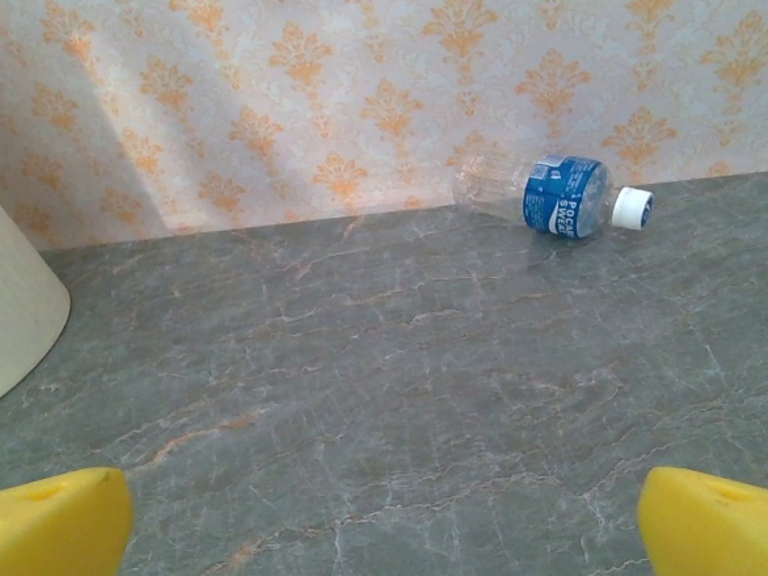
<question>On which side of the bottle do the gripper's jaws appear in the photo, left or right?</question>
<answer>left</answer>
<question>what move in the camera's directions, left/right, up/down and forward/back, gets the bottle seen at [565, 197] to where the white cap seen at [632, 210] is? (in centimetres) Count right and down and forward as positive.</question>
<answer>(4.6, 1.2, -1.3)</answer>
